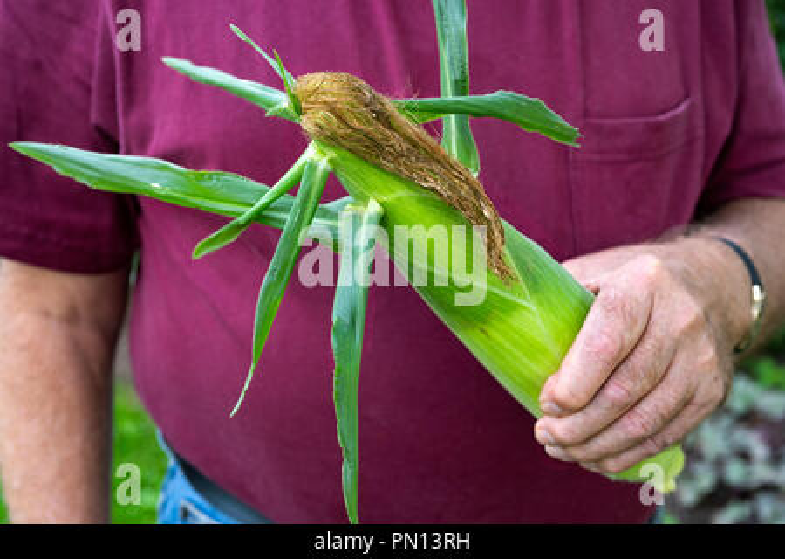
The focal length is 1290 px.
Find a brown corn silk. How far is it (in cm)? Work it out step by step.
Pixel: (395, 147)
Edges: (300, 75), (511, 271)
Size in pixels = sqrt((511 - 300)^2 + (271 - 75)^2) = 288 px
Actual size: about 13.6 cm
Distance from the camera = focal length * actual size / size in pixels = 1290 * 13.6 / 288 = 60.9 cm
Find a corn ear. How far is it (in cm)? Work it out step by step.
Pixel: (506, 310)
Edges: (314, 142), (674, 477)
Size in pixels = sqrt((674 - 314)^2 + (477 - 142)^2) = 492 px
Actual size: about 26.4 cm
Distance from the camera = focal length * actual size / size in pixels = 1290 * 26.4 / 492 = 69.2 cm
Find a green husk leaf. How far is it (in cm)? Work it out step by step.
Pixel: (178, 184)
Edges: (11, 145), (335, 222)
Size in pixels = sqrt((335 - 11)^2 + (222 - 145)^2) = 333 px
Actual size: about 16.3 cm
Distance from the camera = focal length * actual size / size in pixels = 1290 * 16.3 / 333 = 63.1 cm
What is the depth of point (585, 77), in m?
0.79
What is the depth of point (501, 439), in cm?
82.8
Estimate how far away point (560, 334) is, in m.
0.70
